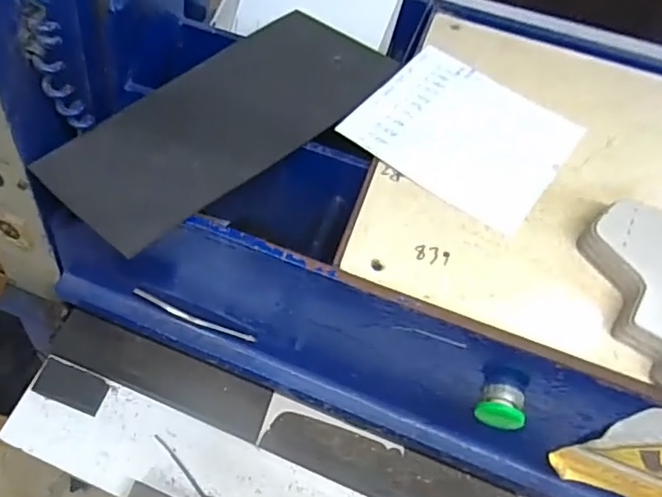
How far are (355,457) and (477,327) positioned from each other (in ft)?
0.868

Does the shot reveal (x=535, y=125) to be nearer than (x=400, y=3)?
Yes

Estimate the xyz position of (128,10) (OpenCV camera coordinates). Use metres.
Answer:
(-0.208, -0.244, 0.559)

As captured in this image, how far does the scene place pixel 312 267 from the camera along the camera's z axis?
477 millimetres

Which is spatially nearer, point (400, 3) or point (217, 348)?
point (217, 348)

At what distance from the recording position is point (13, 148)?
0.469 metres

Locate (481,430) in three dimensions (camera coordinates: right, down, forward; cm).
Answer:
(15.1, 19.2, 61.7)

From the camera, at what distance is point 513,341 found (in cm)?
48.3

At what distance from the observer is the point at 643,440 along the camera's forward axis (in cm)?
53.2

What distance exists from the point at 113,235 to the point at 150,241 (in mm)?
32

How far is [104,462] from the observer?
1.974ft

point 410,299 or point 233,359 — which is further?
point 233,359

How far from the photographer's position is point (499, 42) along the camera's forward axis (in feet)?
2.469

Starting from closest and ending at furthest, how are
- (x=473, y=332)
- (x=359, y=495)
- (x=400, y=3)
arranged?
(x=473, y=332) → (x=359, y=495) → (x=400, y=3)

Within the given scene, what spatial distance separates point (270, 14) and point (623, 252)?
1.656ft

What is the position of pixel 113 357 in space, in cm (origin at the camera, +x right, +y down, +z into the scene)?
(-28.1, 14.2, 67.6)

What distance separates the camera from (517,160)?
0.627 metres

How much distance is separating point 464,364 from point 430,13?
1.538 feet

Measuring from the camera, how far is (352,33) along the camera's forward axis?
2.490 feet

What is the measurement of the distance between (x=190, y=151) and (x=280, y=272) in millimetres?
147

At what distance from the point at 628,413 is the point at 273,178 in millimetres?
384

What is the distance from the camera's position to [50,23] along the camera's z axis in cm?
43.8

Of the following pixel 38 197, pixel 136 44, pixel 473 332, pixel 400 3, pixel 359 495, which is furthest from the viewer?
pixel 400 3
